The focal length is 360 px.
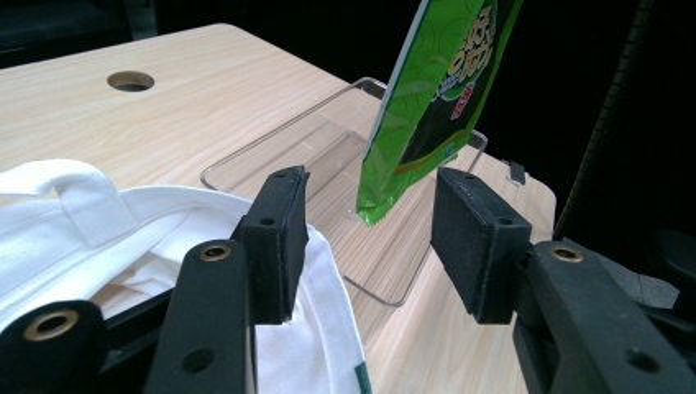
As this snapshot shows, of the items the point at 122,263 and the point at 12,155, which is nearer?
the point at 122,263

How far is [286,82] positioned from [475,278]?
19.00 inches

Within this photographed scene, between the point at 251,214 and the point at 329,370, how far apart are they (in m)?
0.126

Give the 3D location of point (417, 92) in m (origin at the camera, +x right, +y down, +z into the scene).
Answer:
(0.027, -0.041, 0.139)

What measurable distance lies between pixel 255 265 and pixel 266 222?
0.010 meters

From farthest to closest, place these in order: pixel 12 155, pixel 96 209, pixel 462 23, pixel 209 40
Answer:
pixel 209 40
pixel 12 155
pixel 96 209
pixel 462 23

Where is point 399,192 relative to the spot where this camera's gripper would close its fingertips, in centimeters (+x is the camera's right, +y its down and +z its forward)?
(1.6, -1.0, 6.1)

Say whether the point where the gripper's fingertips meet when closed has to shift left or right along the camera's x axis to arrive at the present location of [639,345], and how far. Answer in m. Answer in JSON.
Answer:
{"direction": "right", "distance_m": 0.033}

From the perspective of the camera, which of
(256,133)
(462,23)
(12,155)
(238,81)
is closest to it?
(462,23)

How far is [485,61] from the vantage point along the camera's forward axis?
0.177 metres

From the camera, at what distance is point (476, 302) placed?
3.39 inches

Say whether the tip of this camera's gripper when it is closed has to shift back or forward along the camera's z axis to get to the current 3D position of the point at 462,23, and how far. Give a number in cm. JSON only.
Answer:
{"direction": "forward", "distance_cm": 2.0}

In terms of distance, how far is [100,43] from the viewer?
0.941m

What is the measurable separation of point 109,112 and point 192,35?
23.5cm

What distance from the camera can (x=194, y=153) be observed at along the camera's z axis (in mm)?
363

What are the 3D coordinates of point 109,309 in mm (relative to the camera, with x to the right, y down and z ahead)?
(-147, 69, 218)

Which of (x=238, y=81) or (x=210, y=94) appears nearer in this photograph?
(x=210, y=94)

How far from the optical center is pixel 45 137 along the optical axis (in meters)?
0.327

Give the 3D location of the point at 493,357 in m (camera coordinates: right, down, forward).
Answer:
(0.118, 0.130, 0.287)

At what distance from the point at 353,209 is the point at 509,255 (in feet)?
0.943

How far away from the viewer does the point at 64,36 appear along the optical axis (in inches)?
33.68

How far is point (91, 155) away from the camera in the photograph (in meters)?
0.326

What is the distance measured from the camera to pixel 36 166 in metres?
0.157

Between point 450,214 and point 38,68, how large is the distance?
0.502 meters

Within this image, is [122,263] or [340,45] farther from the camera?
[340,45]

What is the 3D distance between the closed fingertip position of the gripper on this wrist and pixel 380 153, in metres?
0.044

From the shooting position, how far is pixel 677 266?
355 millimetres
